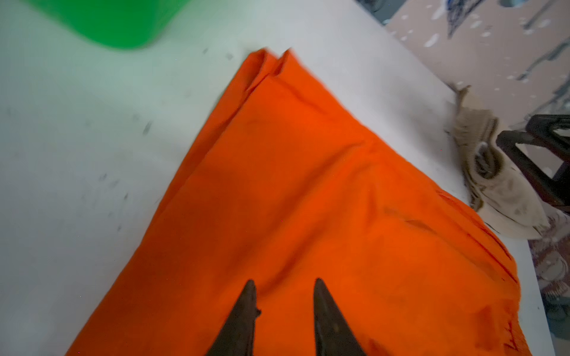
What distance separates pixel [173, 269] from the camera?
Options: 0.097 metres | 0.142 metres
0.142 metres
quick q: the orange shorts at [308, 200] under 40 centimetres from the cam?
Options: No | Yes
Yes
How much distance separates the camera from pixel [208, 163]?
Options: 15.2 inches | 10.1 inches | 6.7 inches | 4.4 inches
6.7 inches
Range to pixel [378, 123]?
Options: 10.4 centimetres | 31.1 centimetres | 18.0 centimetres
31.1 centimetres
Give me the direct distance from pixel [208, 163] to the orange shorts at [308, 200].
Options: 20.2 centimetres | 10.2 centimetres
10.2 centimetres
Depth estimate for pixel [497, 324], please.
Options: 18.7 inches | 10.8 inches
10.8 inches
